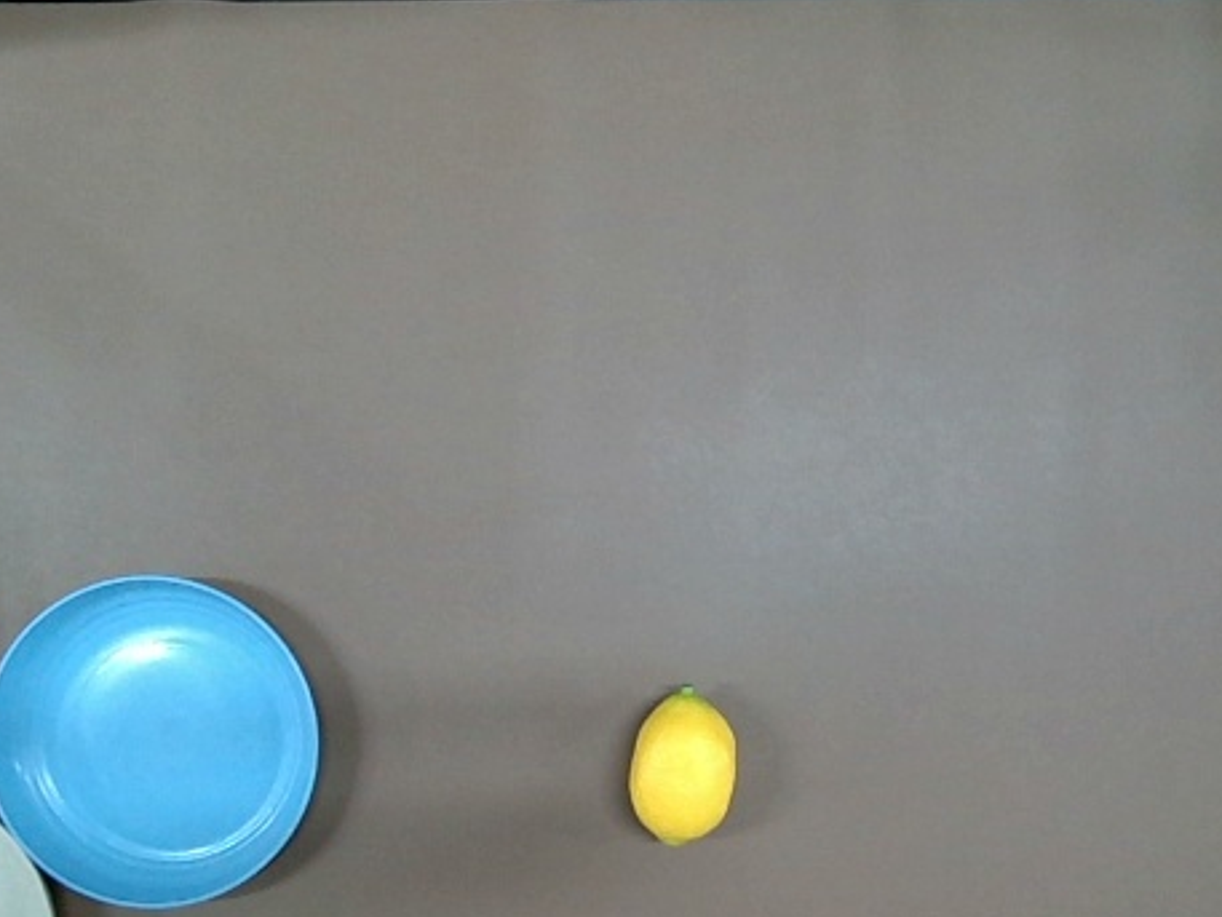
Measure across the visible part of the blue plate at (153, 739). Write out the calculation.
Real span ≈ 19.6 cm
Opposite edges: (151, 578), (151, 907)
Span in the image = 907 − 578 = 329 px
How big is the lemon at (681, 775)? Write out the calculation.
Real span ≈ 8.6 cm
Opposite edges: (681, 691), (681, 843)
Span in the image = 843 − 691 = 152 px
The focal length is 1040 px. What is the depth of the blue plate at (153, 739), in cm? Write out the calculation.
Distance = focal length × real span / span in the image = 1040 × 19.6 / 329 = 62.0 cm
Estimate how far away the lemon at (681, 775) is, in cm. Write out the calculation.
Distance = focal length × real span / span in the image = 1040 × 8.6 / 152 = 58.8 cm
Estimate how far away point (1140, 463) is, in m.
0.634
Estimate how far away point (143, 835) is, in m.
0.626
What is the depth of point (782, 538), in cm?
63.4
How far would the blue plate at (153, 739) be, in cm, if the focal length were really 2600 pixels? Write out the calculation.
Distance = focal length × real span / span in the image = 2600 × 19.6 / 329 = 154.9 cm
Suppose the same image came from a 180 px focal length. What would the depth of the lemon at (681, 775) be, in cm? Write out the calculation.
Distance = focal length × real span / span in the image = 180 × 8.6 / 152 = 10.2 cm
